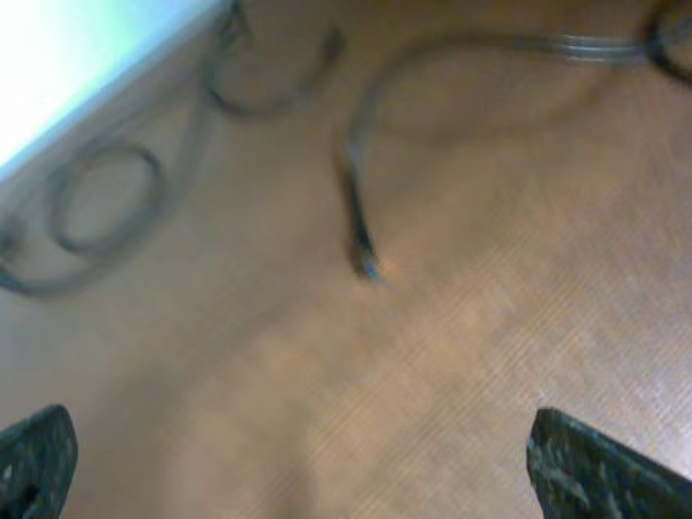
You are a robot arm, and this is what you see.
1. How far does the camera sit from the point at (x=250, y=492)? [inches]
I'd say 8.8in.
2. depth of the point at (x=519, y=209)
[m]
Roughly 0.281m from the viewpoint.
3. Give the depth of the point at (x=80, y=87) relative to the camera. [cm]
About 51.2cm.
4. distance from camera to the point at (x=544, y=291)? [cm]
It's about 24.8cm away.
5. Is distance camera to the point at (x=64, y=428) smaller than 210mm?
yes
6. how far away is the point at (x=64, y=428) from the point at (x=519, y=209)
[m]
approx 0.257m
